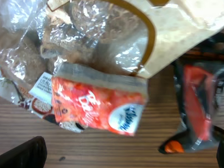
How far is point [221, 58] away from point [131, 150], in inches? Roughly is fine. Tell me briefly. I get 6 inches.
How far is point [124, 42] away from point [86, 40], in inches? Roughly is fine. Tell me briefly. I get 1 inch.
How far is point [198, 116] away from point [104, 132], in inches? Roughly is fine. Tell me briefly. I get 5 inches.
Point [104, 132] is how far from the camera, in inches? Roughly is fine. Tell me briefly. That's 9 inches.
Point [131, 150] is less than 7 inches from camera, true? Nope.
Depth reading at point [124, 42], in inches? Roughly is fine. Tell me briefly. Close to 5 inches.
